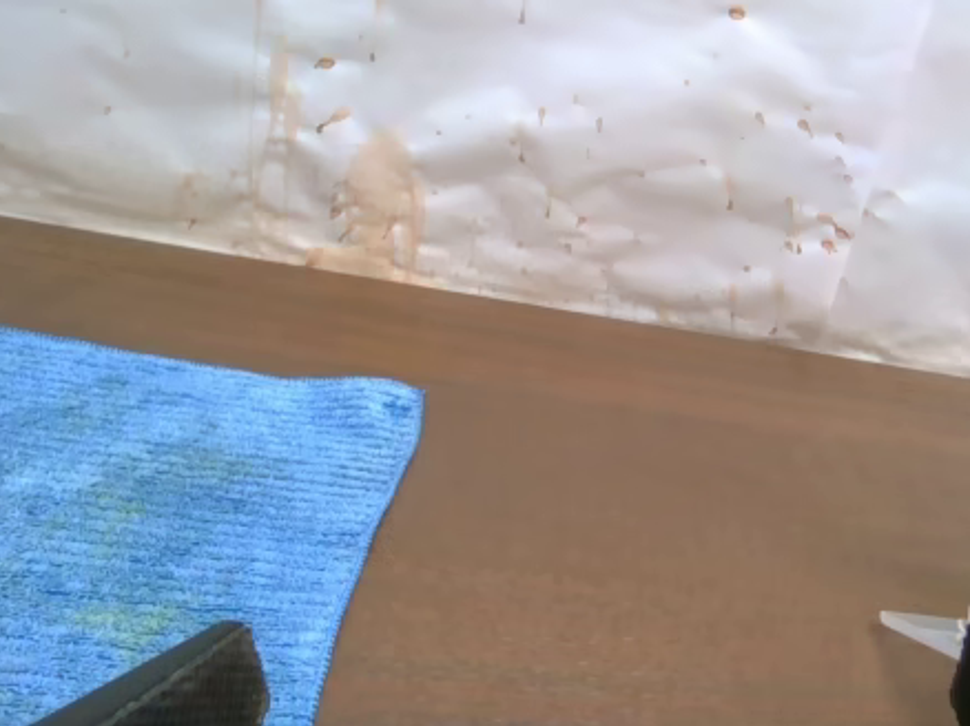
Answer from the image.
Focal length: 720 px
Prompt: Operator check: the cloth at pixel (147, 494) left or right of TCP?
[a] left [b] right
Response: a

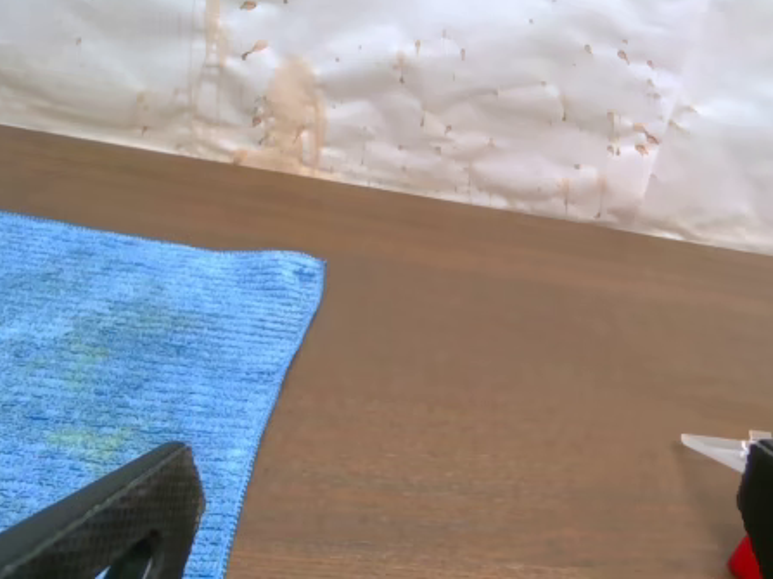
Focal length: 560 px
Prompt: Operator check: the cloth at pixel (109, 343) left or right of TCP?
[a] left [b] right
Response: a

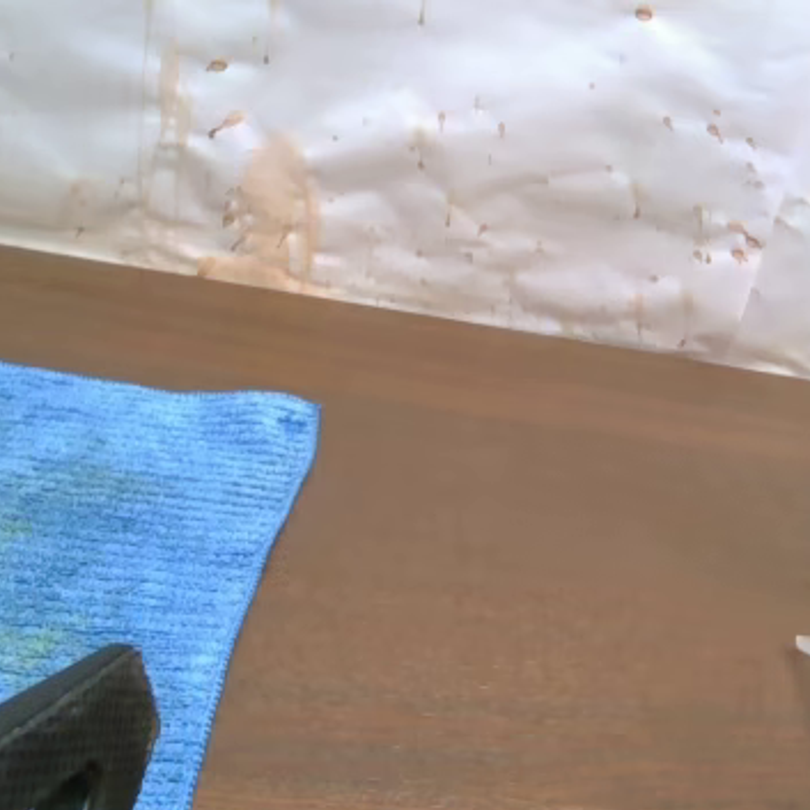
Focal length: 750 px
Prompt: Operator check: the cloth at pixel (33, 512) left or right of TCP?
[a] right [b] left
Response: b

